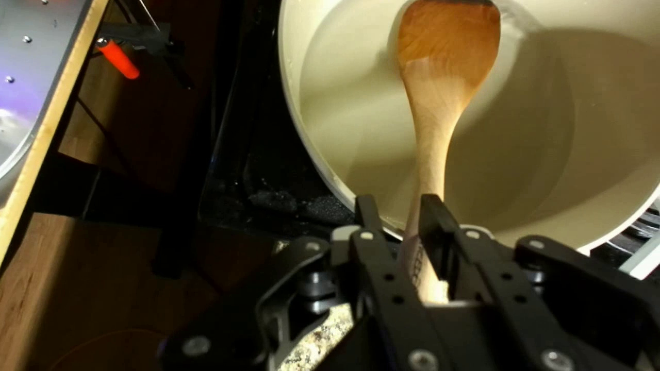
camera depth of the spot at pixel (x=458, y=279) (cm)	12.4
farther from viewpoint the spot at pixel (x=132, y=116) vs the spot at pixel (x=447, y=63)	spot at pixel (x=132, y=116)
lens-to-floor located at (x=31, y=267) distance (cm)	110.3
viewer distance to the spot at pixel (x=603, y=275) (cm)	10.5
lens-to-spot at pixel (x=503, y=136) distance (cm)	31.7
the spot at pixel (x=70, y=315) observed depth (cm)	108.8
